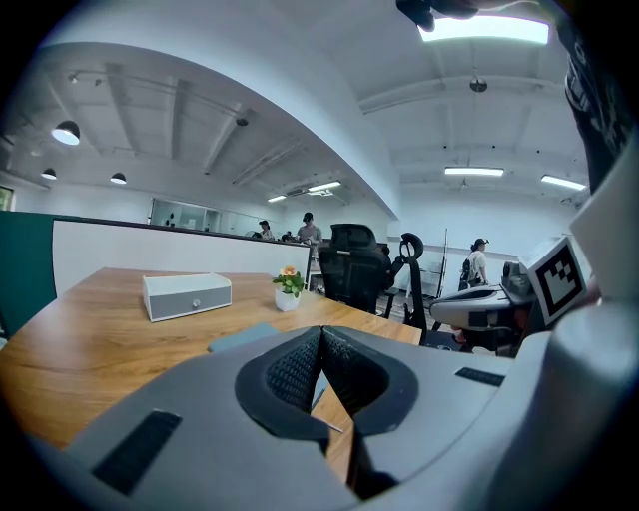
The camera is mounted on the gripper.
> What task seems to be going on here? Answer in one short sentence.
A gripper seems to be positioned over a wooden desk, perhaps to handle the items on it.
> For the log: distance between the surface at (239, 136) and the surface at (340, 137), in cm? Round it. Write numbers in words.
three hundred centimetres
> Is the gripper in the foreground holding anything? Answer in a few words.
No, it looks empty
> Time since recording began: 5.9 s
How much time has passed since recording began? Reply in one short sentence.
5.9 seconds have passed since recording began.
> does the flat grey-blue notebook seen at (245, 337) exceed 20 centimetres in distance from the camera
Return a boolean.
true
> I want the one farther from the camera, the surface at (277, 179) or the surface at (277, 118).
the surface at (277, 179)
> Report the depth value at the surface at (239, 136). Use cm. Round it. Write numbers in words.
two hundred ninety-nine centimetres
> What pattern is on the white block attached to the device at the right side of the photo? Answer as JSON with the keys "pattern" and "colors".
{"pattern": "square fiducial marker", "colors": ["black", "white"]}
